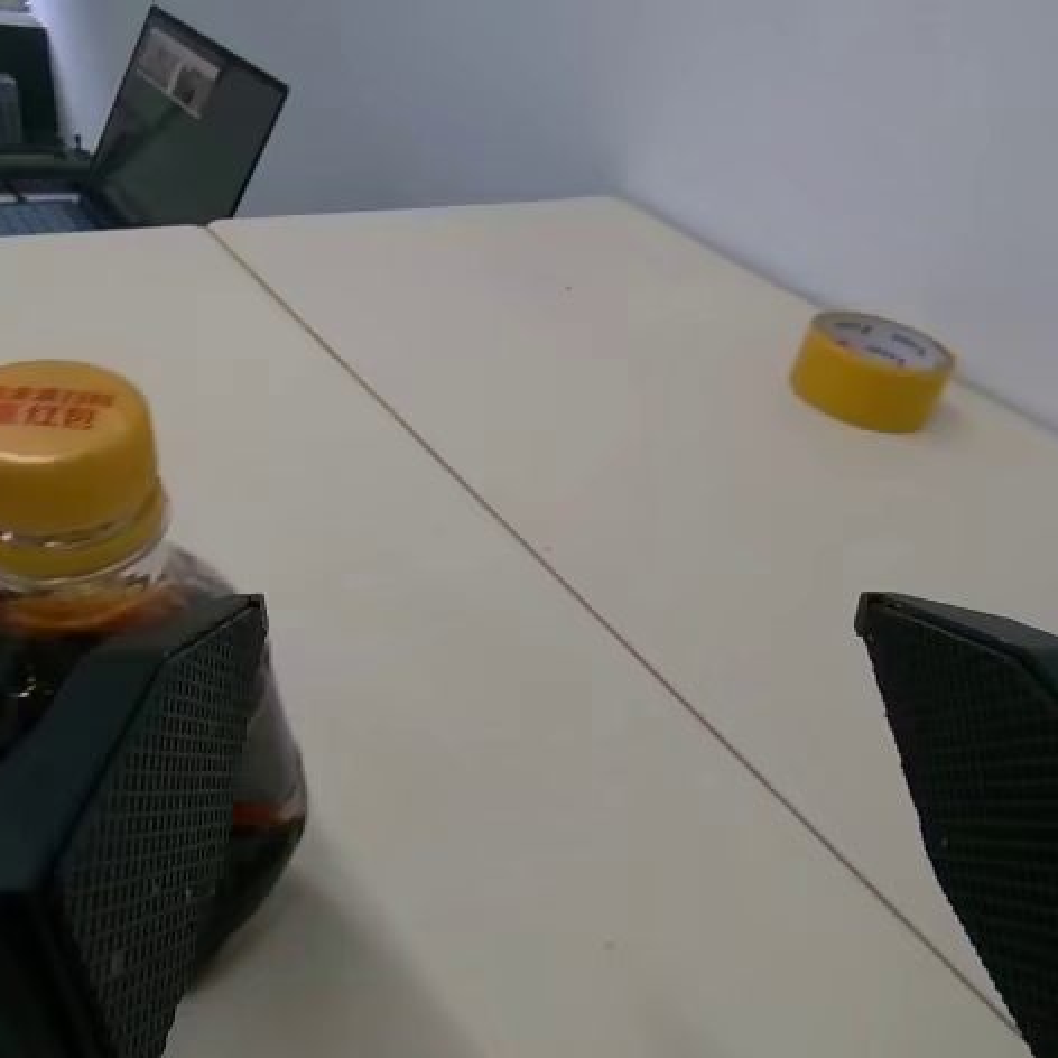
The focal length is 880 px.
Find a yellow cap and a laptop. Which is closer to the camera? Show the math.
Yellow cap: at (48, 442), depth ≈ 12.0 cm
Laptop: at (198, 110), depth ≈ 90.9 cm
Comparison: 12.0 < 90.9
Answer: yellow cap
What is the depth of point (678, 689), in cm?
32.9
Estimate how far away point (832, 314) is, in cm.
57.2
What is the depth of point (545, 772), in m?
0.289
